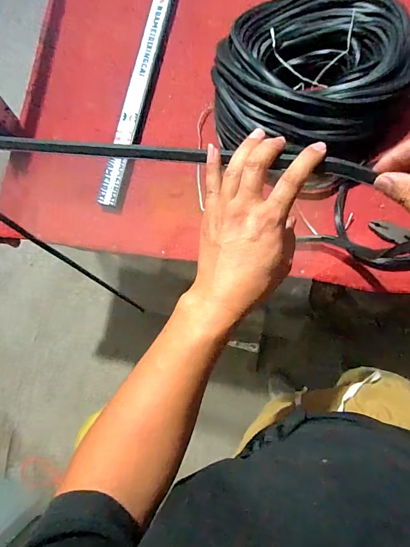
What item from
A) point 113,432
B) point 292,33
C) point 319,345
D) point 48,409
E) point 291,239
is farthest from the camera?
point 48,409

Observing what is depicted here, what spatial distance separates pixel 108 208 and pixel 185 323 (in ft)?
1.826

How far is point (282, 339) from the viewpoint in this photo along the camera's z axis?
141.6 cm

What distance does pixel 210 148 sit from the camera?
1.284 feet

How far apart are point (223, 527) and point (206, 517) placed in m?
0.023

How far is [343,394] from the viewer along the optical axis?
617 millimetres

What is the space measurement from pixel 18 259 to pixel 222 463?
1830mm

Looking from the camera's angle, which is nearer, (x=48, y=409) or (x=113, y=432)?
(x=113, y=432)

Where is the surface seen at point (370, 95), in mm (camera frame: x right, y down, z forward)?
(281, -299, 628)

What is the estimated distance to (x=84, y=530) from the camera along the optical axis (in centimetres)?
29.3

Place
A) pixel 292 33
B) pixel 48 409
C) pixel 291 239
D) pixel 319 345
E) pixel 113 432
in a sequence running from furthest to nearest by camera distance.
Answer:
pixel 48 409
pixel 319 345
pixel 292 33
pixel 291 239
pixel 113 432

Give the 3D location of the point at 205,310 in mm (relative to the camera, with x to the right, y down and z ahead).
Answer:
(1, 37, 354)

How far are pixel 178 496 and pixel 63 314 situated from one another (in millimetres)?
1627

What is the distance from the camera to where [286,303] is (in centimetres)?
139.5

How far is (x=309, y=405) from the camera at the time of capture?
25.10 inches

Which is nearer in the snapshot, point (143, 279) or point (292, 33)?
point (292, 33)

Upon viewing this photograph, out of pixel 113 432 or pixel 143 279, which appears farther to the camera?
pixel 143 279

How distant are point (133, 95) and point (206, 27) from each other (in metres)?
0.234

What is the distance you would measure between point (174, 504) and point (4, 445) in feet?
6.024

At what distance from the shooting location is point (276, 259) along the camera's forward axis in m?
0.364

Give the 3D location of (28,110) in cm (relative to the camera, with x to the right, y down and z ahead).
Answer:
(-45.4, -41.6, 96.9)

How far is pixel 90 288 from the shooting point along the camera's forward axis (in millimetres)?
1758

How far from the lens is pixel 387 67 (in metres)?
0.643
